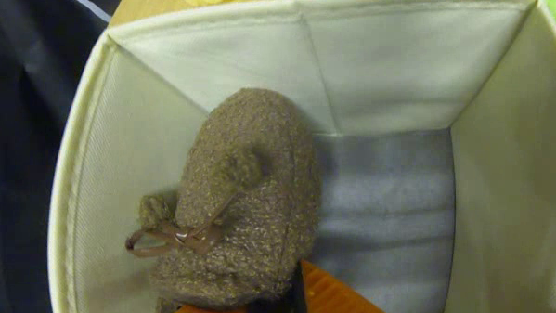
- please estimate depth for the brown fuzzy shoe located at <240, 202>
[millimeters] Roughly is fine.
- Looks like 120 millimetres.
- What is the depth value of the spot at pixel <438, 160> in millimeters? Roughly is fine.
- It's 215 millimetres away.
- Give the depth of the open cream fabric storage box located at <91, 165> relative to the camera. [millimeters] Roughly is fine.
- It's roughly 107 millimetres from the lens.
- camera to the spot at pixel <179, 127> distance pls
[millimeters] Roughly is fine.
- The depth is 161 millimetres.
- Estimate the camera's range to the spot at pixel <74, 307>. [millimeters] Roughly is fine.
- Its depth is about 89 millimetres.
- How far does the spot at pixel <82, 58> lie from the point of view of this shot in millimeters? Roughly is fine.
- It's about 601 millimetres away.
- Is it the case that the spot at pixel <239, 238> lies farther from the camera than the spot at pixel <139, 170>?
- No.
- Find the depth of the spot at pixel <229, 254>. [millimeters] Roughly is fine.
- Approximately 109 millimetres.
